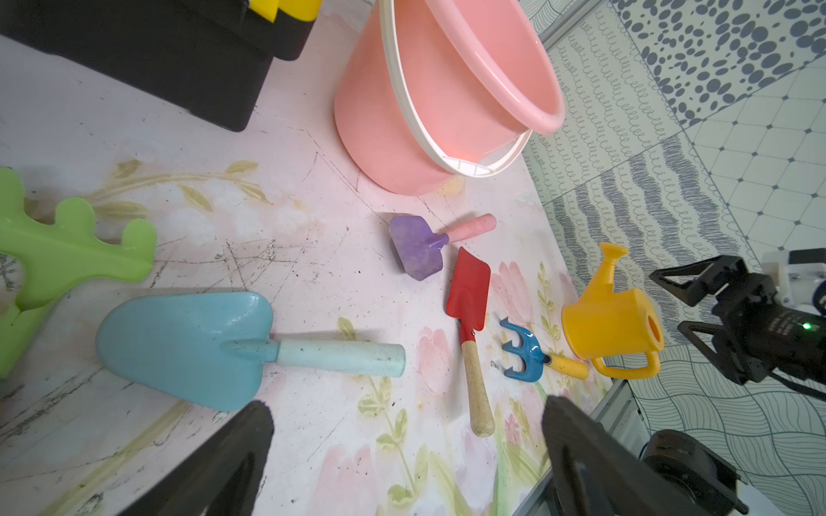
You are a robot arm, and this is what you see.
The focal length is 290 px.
In this picture, how far from the camera is the light-blue trowel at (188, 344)? Answer: I'd estimate 7.2 in.
In the left-right direction, how far is the light-blue trowel from the fingers? Answer: It comes to 5.5 in to the left.
